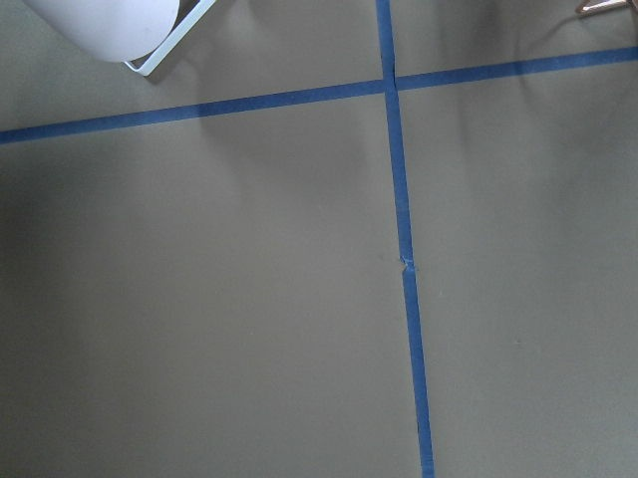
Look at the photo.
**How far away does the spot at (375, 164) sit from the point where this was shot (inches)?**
13.7 in

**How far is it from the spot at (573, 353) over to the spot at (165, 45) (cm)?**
38.6 cm

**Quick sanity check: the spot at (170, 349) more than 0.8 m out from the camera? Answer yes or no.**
No

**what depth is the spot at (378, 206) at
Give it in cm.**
35.2 cm

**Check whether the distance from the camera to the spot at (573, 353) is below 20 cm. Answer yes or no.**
No

